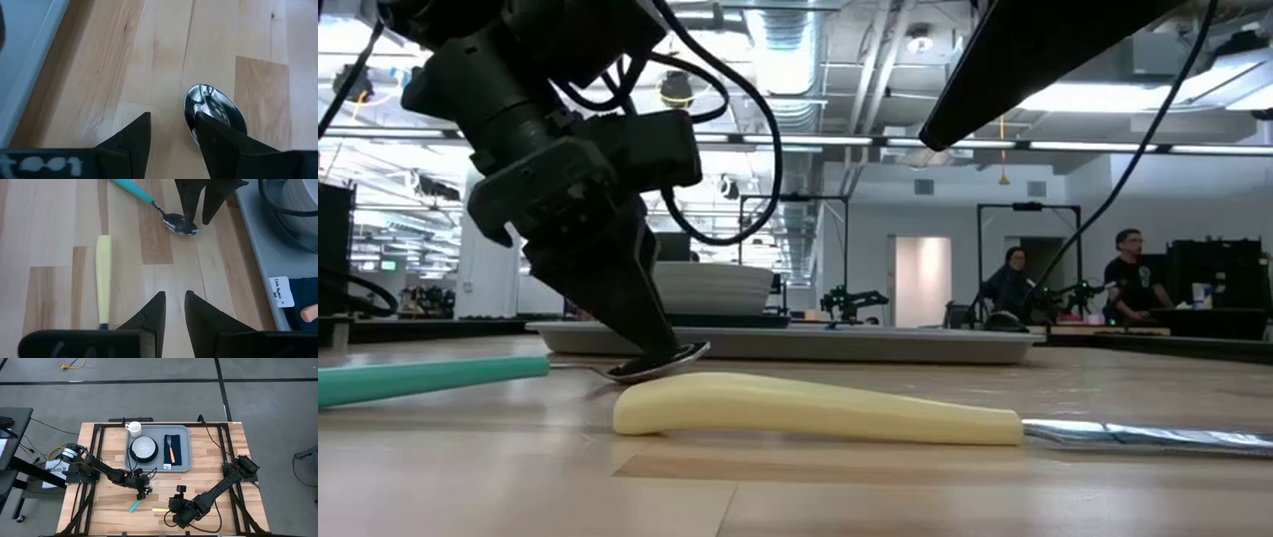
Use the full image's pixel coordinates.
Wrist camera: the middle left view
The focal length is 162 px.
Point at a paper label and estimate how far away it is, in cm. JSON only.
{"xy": [280, 291], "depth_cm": 26.1}
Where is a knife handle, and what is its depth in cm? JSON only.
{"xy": [103, 276], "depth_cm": 19.5}
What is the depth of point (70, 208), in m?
0.219
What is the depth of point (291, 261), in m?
0.309
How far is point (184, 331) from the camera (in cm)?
21.0
